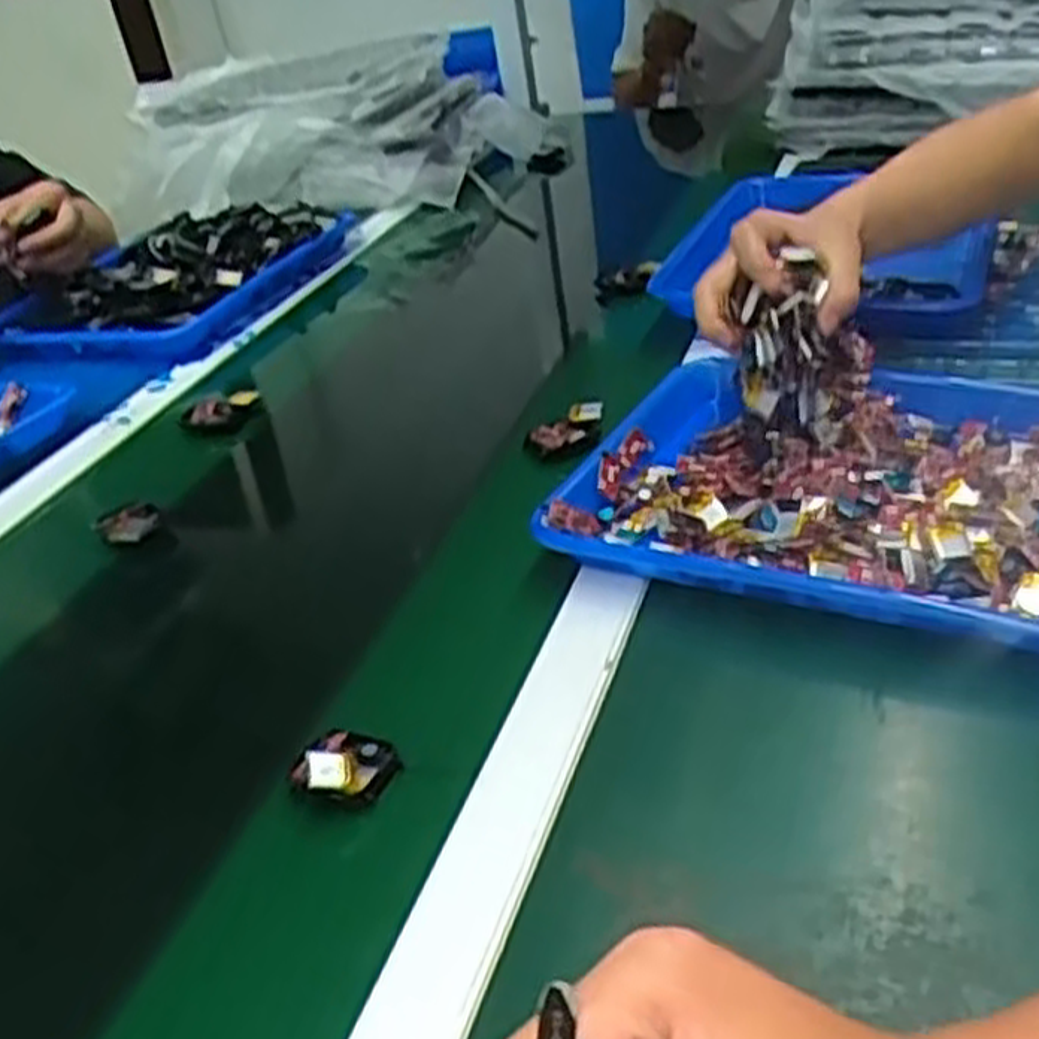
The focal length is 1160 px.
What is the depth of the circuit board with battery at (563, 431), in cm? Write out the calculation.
Edge pixels: (526, 451), (603, 403)
Actual size ~ 6.2 cm
Size in pixels = sqrt((603 - 526)**2 + (451 - 403)**2) = 91 px
Distance from the camera = focal length * actual size / size in pixels = 1160 * 6.2 / 91 = 79.0 cm
